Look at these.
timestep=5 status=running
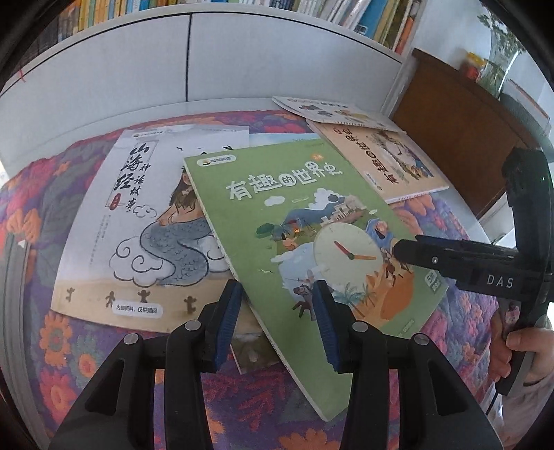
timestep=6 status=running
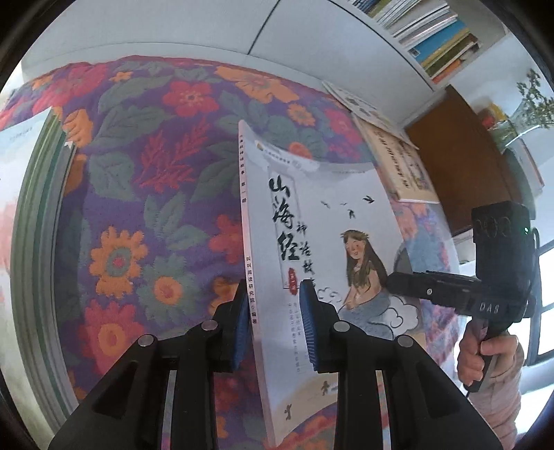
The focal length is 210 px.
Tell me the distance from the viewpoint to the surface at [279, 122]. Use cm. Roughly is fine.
22 cm
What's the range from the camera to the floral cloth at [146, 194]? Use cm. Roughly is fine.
12 cm
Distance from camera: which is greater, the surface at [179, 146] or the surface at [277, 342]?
The surface at [179, 146]
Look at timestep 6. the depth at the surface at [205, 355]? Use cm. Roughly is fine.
6 cm
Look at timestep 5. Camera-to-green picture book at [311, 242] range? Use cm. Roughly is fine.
15 cm
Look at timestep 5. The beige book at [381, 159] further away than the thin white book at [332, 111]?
No
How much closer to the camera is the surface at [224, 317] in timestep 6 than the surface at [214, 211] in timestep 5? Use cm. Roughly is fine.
6 cm
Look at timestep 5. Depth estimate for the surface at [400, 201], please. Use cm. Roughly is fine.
23 cm
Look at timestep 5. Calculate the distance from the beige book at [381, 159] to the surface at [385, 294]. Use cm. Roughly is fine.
20 cm
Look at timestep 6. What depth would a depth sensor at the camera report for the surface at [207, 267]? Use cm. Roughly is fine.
13 cm
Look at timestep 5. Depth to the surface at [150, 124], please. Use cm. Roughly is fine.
24 cm
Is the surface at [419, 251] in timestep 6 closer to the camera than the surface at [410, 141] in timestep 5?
Yes
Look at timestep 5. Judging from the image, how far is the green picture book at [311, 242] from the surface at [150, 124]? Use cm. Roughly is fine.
28 cm
